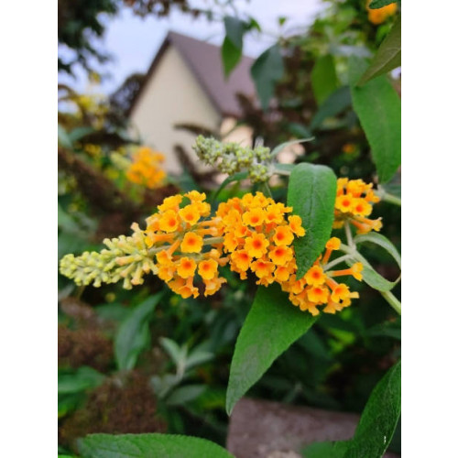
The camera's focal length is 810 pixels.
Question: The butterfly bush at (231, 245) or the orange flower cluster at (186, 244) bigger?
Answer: the butterfly bush

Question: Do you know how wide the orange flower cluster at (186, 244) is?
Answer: 3.8 centimeters

